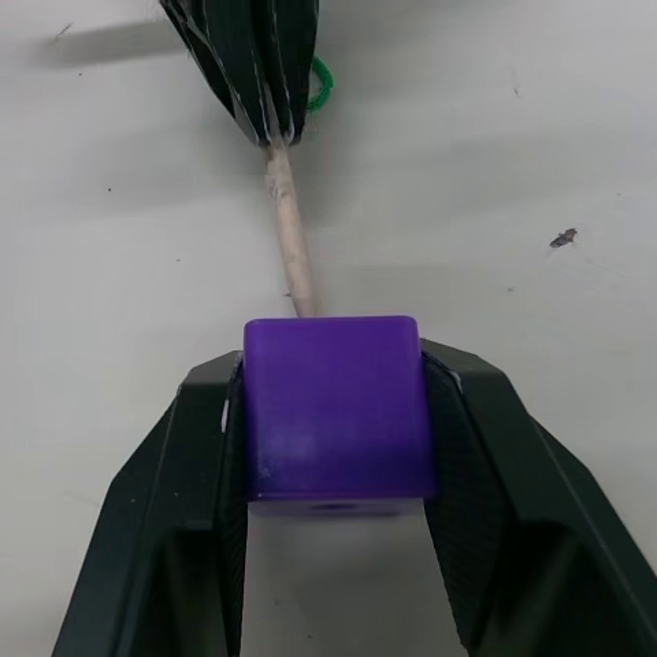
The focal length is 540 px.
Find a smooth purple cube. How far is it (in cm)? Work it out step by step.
Location: (340, 403)
Edge pixels: (246, 411), (428, 406)
Size in pixels = √((428 - 246)² + (411 - 406)²) = 182 px
True size ≈ 2.7 cm
Depth = focal length × true size / size in pixels = 540 × 2.7 / 182 = 8.0 cm
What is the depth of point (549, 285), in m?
0.119
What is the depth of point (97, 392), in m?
0.113
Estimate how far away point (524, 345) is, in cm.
11.3
